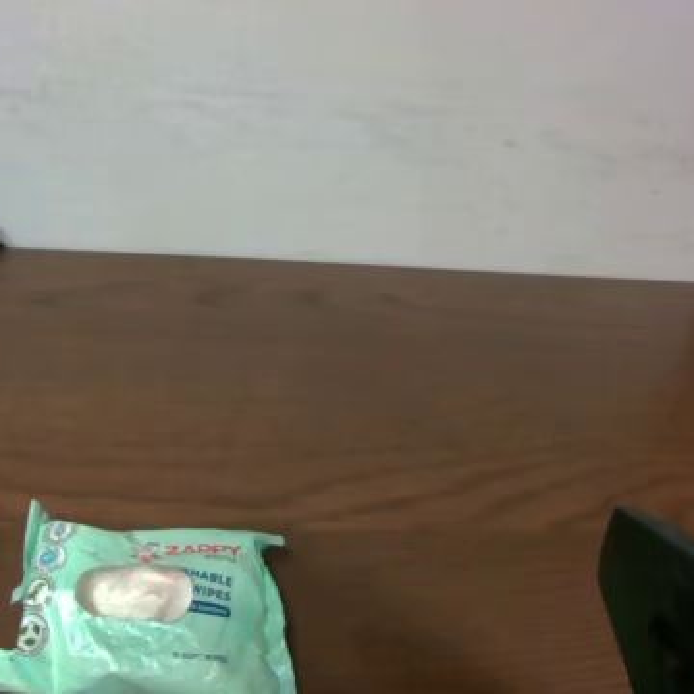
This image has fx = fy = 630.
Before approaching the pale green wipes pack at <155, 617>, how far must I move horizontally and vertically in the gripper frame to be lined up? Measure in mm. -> 44 mm left and 118 mm down.
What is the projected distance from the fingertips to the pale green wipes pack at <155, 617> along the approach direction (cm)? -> About 9.7 cm.
